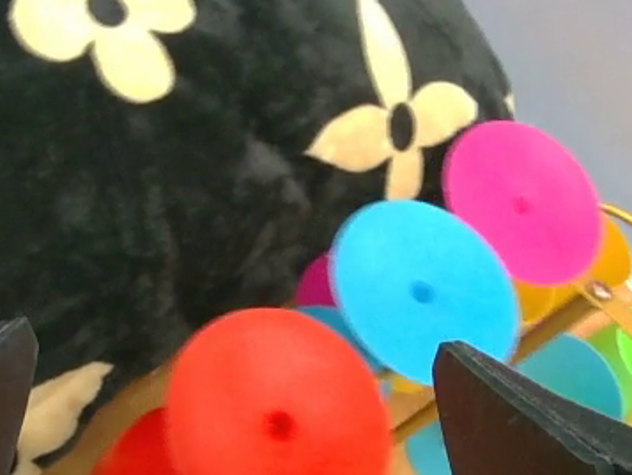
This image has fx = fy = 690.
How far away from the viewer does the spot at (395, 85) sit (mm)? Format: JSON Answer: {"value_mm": 501}
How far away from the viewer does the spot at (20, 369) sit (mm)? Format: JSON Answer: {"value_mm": 136}
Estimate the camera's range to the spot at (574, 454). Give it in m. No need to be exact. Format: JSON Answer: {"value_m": 0.09}
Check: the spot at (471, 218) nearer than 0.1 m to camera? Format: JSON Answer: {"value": false}
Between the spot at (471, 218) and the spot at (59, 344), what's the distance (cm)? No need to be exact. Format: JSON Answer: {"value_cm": 23}
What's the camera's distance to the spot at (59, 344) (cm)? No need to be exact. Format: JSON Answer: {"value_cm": 38}
